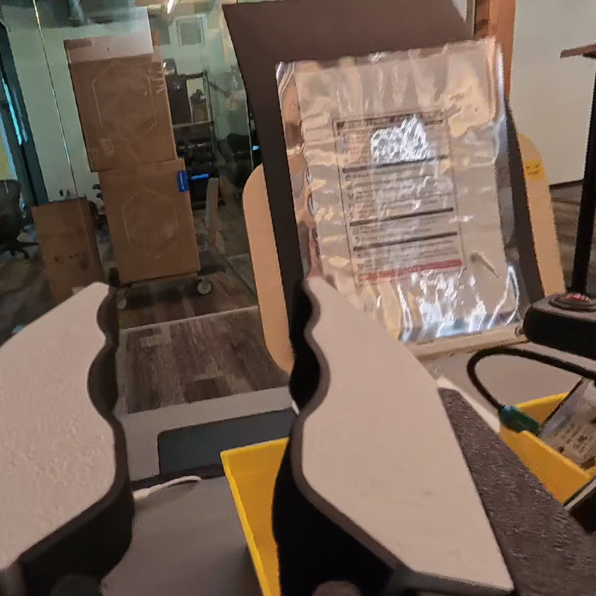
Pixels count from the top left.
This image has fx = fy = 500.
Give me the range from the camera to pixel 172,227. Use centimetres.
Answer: 315.1 centimetres
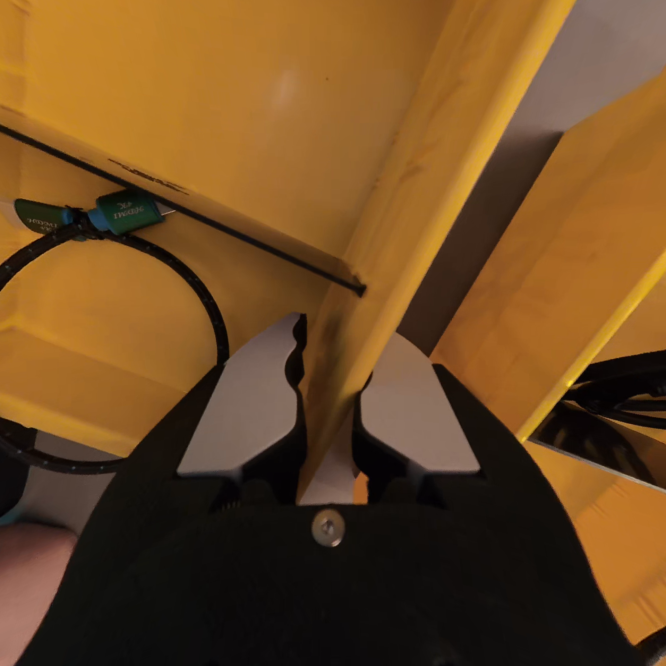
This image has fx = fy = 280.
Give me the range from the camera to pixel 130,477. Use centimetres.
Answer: 6.2 centimetres
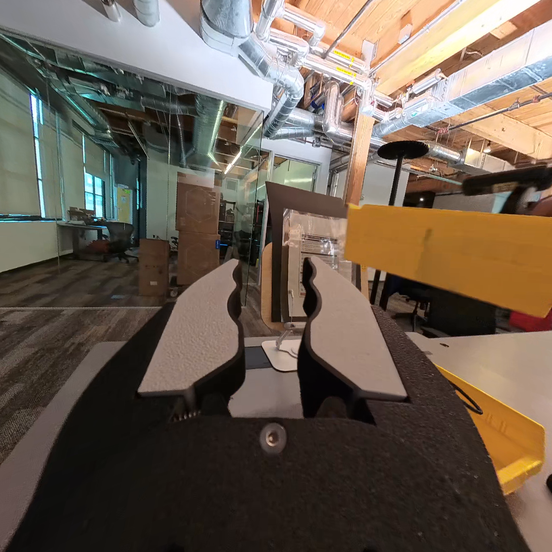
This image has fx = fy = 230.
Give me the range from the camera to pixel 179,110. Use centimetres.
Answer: 377.9 centimetres
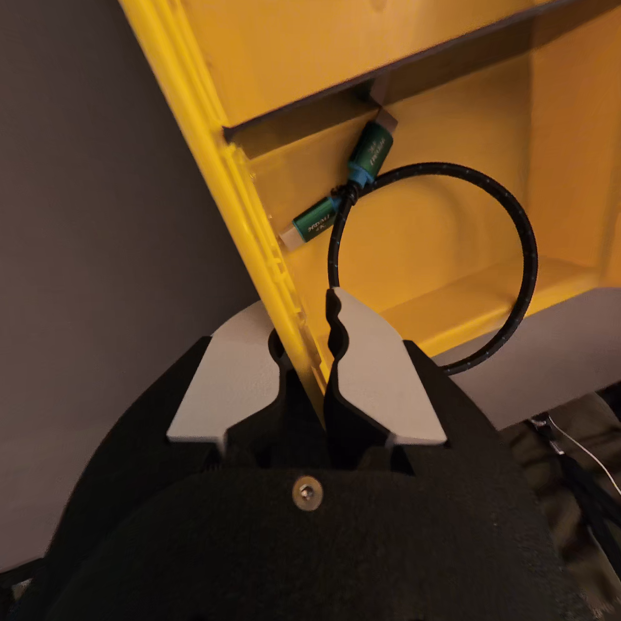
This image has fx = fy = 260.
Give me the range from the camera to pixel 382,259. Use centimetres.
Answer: 19.2 centimetres
